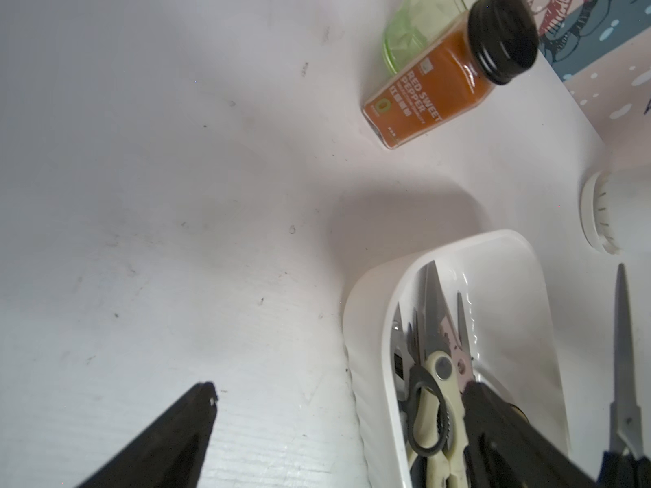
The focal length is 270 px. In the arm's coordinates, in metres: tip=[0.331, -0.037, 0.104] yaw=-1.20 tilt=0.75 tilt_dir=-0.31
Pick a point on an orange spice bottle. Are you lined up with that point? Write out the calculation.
Orange spice bottle: at (432, 85)
Where the gripper would land, going straight down: (267, 335)
Offset right in the image ≈ 0.079 m
Offset up in the image ≈ 0.143 m
Image right, in the arm's axes = (cos(yaw), sin(yaw)) = (cos(-1.20), sin(-1.20)) = (0.362, -0.932)
Image up, in the arm's axes = (-sin(yaw), cos(yaw)) = (0.932, 0.362)
Move = offset right × image right + offset up × image up = 0.079 × (0.362, -0.932) + 0.143 × (0.932, 0.362) = (0.162, -0.022) m
Target = tip + move = (0.331, -0.037) + (0.162, -0.022) = (0.493, -0.059) m
Length of the move = √(0.162² + (-0.022)²) = 0.163 m
Lined up (within 0.02 m)? 0.163 ≥ 0.02, so no
